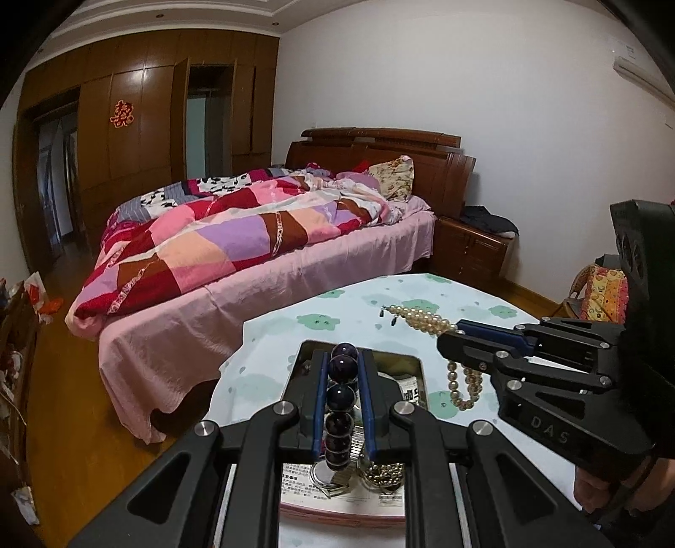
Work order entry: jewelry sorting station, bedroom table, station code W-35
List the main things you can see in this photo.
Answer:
Bed, pillows, patchwork quilt, nightstand, table with cloth, open tin, beads, grippers, air conditioner
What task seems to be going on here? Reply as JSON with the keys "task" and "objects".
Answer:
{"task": "handling beaded jewelry at an open tin with two grippers", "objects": ["dark bead string", "pearl-like bead string", "open tin"]}
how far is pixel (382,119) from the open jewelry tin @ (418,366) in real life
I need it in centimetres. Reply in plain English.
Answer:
Somewhere around 241 cm.
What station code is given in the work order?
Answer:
The station code is W-35.
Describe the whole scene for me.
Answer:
This is a bedroom with a large wooden bed covered in a colorful quilt and a pink sheet, next to a wooden nightstand. In front of it, a table with a pale patterned cloth holds an open tin with jewelry in it. Black grippers are in the foreground, with a string of dark beads between the jaws of one and pearl-like beads hanging by the other.
